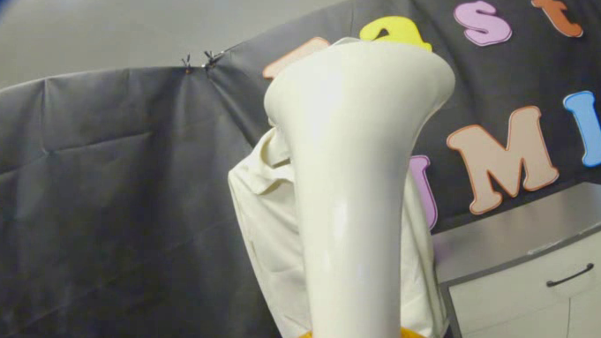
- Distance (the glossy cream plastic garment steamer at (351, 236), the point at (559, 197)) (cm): 83.9
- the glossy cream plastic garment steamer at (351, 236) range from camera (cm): 8.5
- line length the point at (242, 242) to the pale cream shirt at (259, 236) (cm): 24.4
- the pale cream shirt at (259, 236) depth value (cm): 65.0
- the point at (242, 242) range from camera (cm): 86.3
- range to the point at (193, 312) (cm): 65.8
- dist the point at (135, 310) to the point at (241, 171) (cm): 49.4
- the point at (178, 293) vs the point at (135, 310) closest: point at (135, 310)
